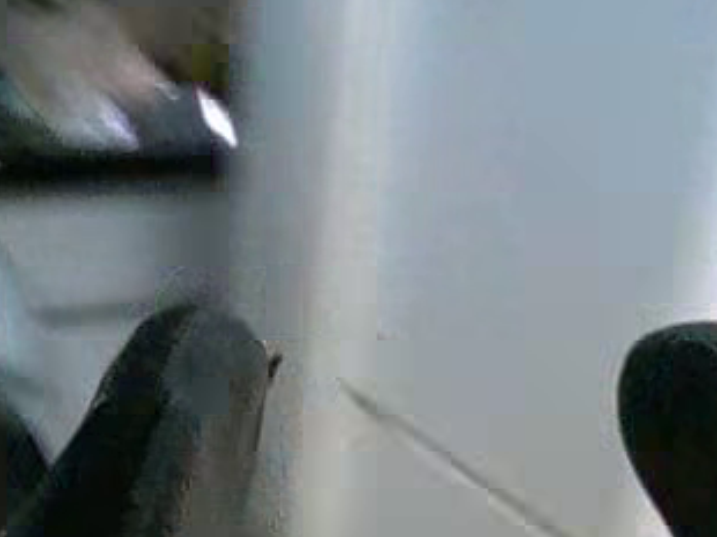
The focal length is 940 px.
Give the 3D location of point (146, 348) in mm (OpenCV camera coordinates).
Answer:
(-19, 7, 85)

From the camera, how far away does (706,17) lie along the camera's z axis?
0.725ft

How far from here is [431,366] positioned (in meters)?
0.267

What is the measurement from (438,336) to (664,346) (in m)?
0.169

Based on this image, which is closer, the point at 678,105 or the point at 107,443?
the point at 107,443

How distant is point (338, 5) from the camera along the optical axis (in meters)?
0.279

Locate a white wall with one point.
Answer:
[563, 98]

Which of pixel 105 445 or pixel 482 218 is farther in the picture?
pixel 482 218

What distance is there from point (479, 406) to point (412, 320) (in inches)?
1.31

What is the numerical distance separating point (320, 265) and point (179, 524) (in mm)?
238

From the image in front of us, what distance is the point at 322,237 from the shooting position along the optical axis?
0.299 meters

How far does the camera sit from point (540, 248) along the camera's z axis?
0.232 meters

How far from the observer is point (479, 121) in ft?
0.793

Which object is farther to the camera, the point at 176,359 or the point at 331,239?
the point at 331,239

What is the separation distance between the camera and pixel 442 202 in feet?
0.839

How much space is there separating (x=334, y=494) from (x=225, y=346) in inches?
9.18

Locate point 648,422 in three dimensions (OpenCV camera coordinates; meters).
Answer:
(0.030, 0.016, 0.097)

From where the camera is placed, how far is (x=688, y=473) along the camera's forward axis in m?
0.088
